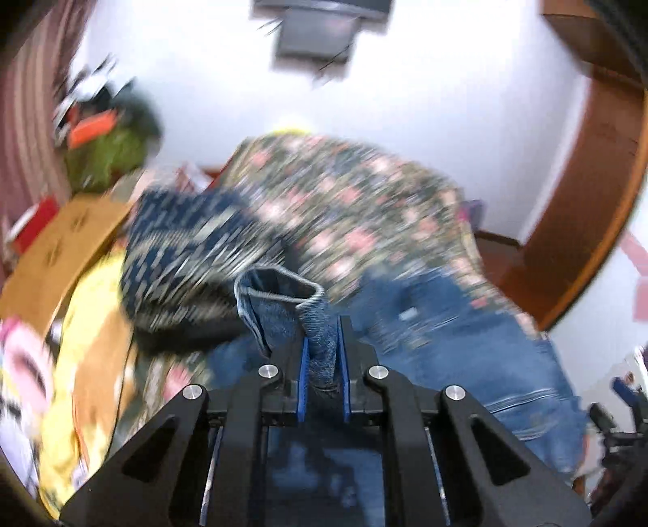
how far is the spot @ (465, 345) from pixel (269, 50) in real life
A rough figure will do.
59 inches
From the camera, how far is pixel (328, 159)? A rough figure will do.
27 inches
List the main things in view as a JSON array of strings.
["blue denim garment", "dark patterned fabric", "floral fabric", "yellow fabric", "striped curtain", "white wall", "brown door", "black gripper"]
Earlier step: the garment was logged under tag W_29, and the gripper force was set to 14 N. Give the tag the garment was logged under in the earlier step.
The garment was logged under tag W_29.
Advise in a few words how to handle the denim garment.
Grip a fold firmly and lift slowly.
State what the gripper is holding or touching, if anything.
The gripper is holding part of a blue denim garment between its fingertips.
